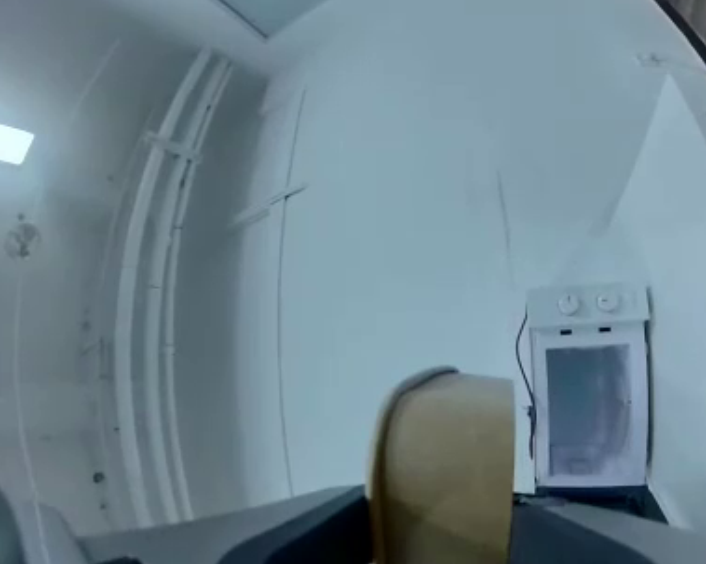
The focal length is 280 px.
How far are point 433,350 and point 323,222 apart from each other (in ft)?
3.01

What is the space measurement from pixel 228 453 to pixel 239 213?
1726mm

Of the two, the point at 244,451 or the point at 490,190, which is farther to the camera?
the point at 244,451

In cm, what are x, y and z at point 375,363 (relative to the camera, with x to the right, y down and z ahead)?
(8.6, 34.5, 117.0)

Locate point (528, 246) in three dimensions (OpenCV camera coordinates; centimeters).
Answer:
(59.8, -15.2, 87.8)

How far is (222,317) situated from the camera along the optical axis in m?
2.08

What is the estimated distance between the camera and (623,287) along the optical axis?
43.9cm

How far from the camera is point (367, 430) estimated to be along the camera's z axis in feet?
3.69

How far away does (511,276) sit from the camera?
0.89m

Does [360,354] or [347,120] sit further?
[347,120]

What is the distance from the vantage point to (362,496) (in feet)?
0.25

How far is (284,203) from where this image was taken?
1.84 metres

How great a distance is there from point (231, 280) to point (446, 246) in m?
1.57

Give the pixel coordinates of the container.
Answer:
(442, 499)

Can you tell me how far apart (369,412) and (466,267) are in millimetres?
735

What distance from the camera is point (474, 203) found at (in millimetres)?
1050

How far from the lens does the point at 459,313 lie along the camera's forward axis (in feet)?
3.23

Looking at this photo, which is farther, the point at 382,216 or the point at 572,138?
the point at 382,216
